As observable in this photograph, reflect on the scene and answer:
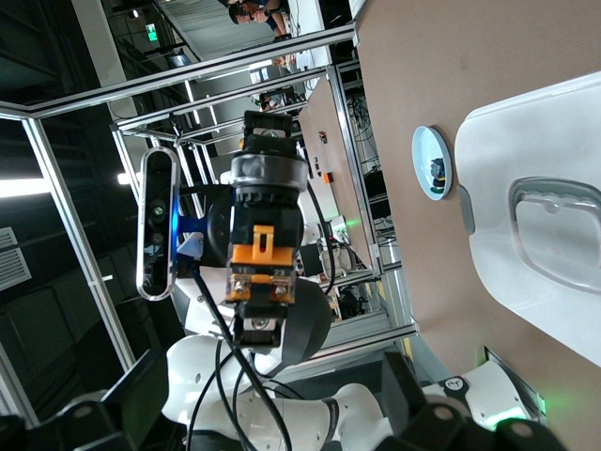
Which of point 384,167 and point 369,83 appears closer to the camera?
point 369,83

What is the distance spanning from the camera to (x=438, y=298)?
1.095 metres

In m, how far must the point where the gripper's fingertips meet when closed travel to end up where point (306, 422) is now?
0.628

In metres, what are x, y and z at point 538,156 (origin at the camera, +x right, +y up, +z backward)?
(0.200, 0.060, -0.306)

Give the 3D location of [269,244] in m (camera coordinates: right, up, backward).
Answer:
(-0.015, -0.008, -0.167)

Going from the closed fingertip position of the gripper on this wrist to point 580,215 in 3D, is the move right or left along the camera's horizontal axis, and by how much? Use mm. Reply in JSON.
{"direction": "right", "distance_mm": 224}

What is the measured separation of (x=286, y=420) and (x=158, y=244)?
21.37 inches

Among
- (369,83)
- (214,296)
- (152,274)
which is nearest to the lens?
(152,274)

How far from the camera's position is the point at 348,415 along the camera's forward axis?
75.6 cm

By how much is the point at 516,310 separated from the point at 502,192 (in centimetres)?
13.5

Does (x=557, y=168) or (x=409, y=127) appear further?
(x=409, y=127)

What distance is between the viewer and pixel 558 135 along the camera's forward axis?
10.97 inches

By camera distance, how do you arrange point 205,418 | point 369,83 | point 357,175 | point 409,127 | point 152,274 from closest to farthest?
point 152,274
point 205,418
point 409,127
point 369,83
point 357,175

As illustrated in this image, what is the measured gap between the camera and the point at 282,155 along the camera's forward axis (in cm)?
16.9

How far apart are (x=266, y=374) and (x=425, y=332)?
3.246 ft

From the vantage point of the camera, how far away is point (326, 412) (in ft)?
2.451

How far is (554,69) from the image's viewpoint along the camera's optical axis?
462mm

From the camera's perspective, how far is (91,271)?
4.501ft

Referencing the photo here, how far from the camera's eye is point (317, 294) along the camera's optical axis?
37.9 centimetres

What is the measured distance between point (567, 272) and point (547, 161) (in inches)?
3.75

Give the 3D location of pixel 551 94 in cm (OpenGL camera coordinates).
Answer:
(19.0, 10.1, -27.5)

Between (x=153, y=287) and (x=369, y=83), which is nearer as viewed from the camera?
(x=153, y=287)

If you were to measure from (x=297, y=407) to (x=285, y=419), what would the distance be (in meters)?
0.042

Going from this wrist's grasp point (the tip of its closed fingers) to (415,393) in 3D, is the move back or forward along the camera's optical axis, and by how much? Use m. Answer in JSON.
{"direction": "back", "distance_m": 0.048}

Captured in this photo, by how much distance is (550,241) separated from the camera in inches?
12.49

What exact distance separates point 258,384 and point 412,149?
0.797 meters

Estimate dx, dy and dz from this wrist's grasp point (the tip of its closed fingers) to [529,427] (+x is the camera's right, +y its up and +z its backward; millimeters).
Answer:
(70, 7, 69)
